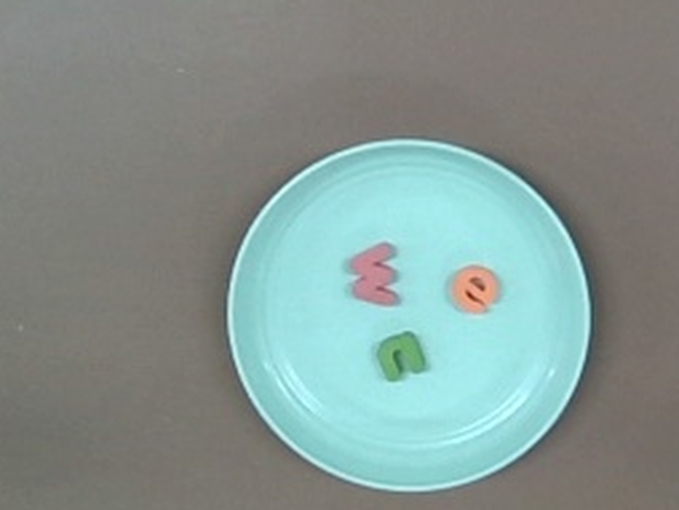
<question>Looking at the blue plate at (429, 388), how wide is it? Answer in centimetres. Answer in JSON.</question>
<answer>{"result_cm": 20.1}</answer>
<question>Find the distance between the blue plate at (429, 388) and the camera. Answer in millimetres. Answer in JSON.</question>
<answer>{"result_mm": 597}</answer>
